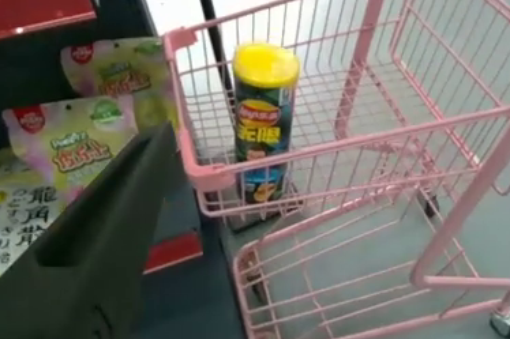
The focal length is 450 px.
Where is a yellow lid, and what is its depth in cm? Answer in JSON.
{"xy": [265, 63], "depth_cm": 45.0}
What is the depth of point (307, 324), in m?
1.07
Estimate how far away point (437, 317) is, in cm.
98.7
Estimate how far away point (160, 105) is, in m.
0.72
